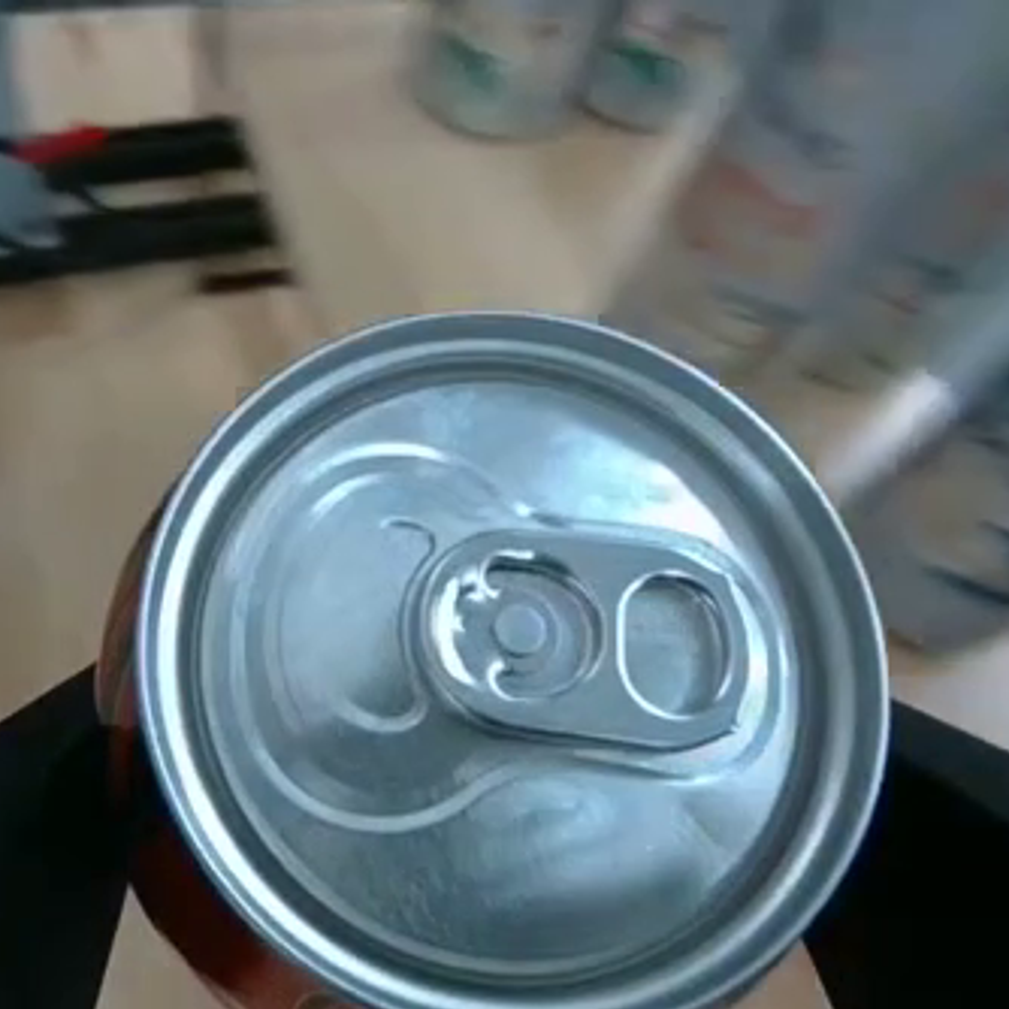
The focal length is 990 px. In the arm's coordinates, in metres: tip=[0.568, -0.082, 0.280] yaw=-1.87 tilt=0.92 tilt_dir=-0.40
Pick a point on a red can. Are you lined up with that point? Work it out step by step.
Red can: pixel (506, 654)
Spot straight below the gripper: (469, 701)
Gap right in the image ≈ -0.006 m, after correcting for the viewing angle (in raw pixels, the point is right of the landing spot)
Gap up in the image ≈ -0.013 m, after correcting for the viewing angle (in raw pixels, the point is above the landing spot)
Image right, in the arm's axes = (cos(yaw), sin(yaw)) = (cos(-1.87), sin(-1.87)) = (-0.295, -0.956)
Image up, in the arm's axes = (-sin(yaw), cos(yaw)) = (0.956, -0.295)
Move = gap right × image right + gap up × image up = -0.006 × (-0.295, -0.956) + (-0.013) × (0.956, -0.295) = (-0.011, 0.010) m
Goal = tip + move = (0.568, -0.082) + (-0.011, 0.010) = (0.557, -0.072) m
Length of the move = √((-0.011)² + 0.010²) = 0.015 m
Lined up (within 0.02 m)? 0.015 < 0.02, so yes
